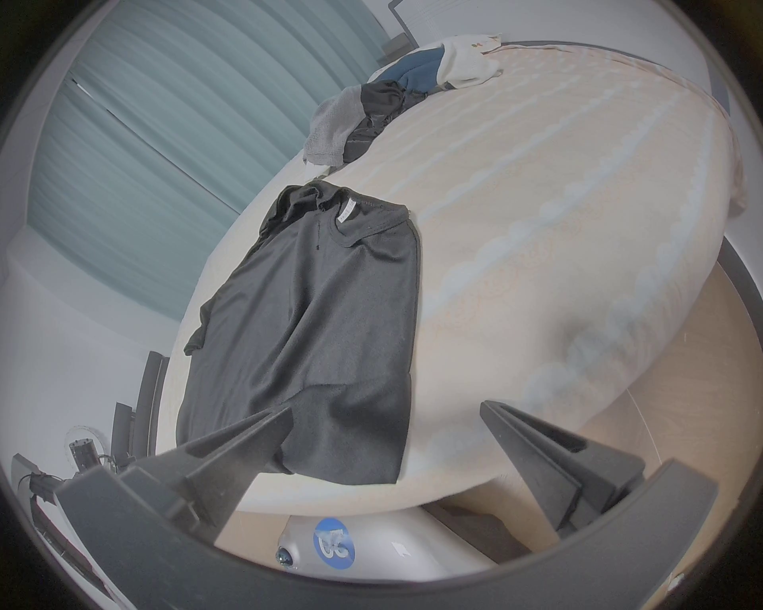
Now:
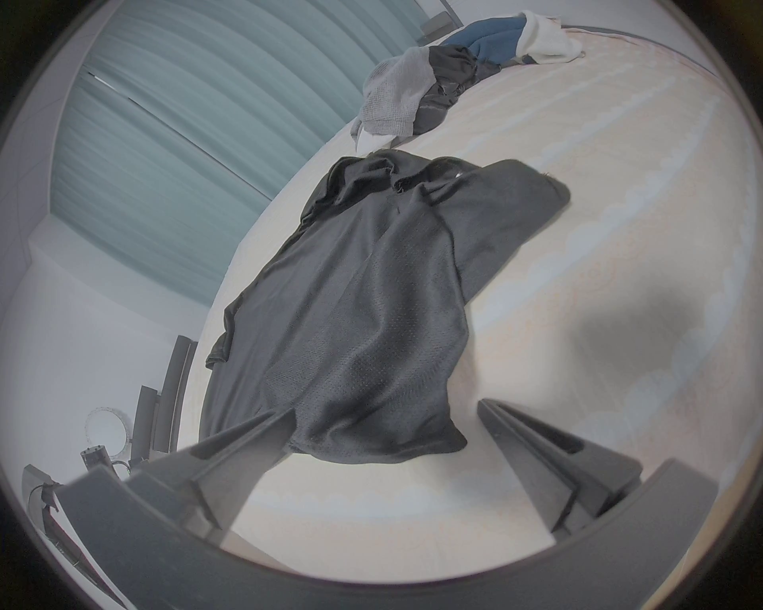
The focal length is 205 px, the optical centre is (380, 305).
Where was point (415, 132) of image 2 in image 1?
[345, 162]
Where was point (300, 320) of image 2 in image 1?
[257, 303]
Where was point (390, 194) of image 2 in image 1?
[318, 213]
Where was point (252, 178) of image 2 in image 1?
[221, 193]
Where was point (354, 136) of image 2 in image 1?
[305, 162]
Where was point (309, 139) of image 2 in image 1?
[274, 155]
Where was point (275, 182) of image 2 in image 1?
[243, 197]
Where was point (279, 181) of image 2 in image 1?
[247, 196]
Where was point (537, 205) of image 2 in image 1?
[384, 212]
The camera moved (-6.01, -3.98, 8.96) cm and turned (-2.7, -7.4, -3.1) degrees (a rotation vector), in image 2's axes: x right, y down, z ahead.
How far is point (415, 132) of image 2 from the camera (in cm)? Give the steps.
Match in image 1: (345, 162)
Lens distortion: too large to triangulate
Depth by eye ~ 24.5 cm
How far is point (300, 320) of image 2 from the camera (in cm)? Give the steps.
Match in image 1: (257, 303)
Lens distortion: too large to triangulate
Depth by eye ~ 20.4 cm
